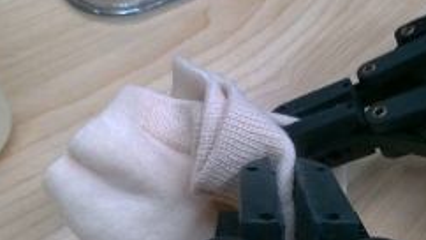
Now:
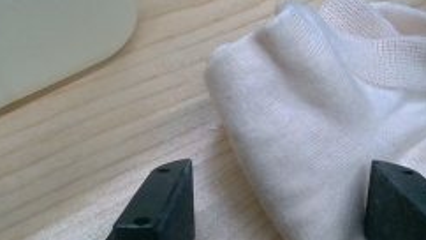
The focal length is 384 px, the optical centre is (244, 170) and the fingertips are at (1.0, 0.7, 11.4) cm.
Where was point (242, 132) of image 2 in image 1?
[77, 232]
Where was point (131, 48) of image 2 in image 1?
[9, 151]
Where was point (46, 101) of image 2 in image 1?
out of view
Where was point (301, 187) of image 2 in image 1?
out of view
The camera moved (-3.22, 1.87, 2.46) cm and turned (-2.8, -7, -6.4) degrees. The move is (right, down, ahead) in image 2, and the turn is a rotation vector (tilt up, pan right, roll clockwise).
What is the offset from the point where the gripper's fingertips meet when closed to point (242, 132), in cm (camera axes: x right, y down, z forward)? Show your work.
Same point in image 1: (77, 232)
Lens distortion: small
Without the rotation = (77, 232) rotated by (2.8, 7, 6.4) degrees = (126, 195)
Disparity in x = 126 − 242 = -116 px
Pixels from centre = 126 − 244 = -118 px
Depth = (focal length × move right − pixels from centre × move ahead) / disparity = (384 × (-3.22) − (-118) × 2.46) / (-116) = (-1236.48 − (-290.28)) / (-116) = -946.2 / (-116) = 8.2 cm
Right of the camera = (x − centre x) × depth / focal length = (242 − 244) × 8.2 / 384 = 0.0 cm
Down from the camera = (y − centre y) × depth / focal length = (132 − 170) × 8.2 / 384 = -0.8 cm
Offset = (right, down, depth) − fingertips = (0.0, -0.8, 8.2) − (1.0, 0.7, 11.4) = (-1.0, -1.5, -3.2) cm
Would closing now pinch that exact spot? no
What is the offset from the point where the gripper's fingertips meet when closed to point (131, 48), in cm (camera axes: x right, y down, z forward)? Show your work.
Same point in image 1: (9, 151)
Lens distortion: small
Without the rotation = (9, 151) rotated by (2.8, 7, 6.4) degrees = (73, 112)
Disparity in y = 112 − 48 = 64 px
Pixels from centre = 112 − 170 = -58 px
Depth = (focal length × move down − pixels from centre × move ahead) / disparity = (384 × 1.87 − (-58) × 2.46) / 64 = (718.08 − (-142.68)) / 64 = 860.76 / 64 = 13.4 cm
Right of the camera = (x − centre x) × depth / focal length = (131 − 244) × 13.4 / 384 = -3.9 cm
Down from the camera = (y − centre y) × depth / focal length = (48 − 170) × 13.4 / 384 = -4.3 cm
Offset = (right, down, depth) − fingertips = (-3.9, -4.3, 13.4) − (1.0, 0.7, 11.4) = (-4.9, -5.0, 2.0) cm
Would closing now pinch that exact spot? no
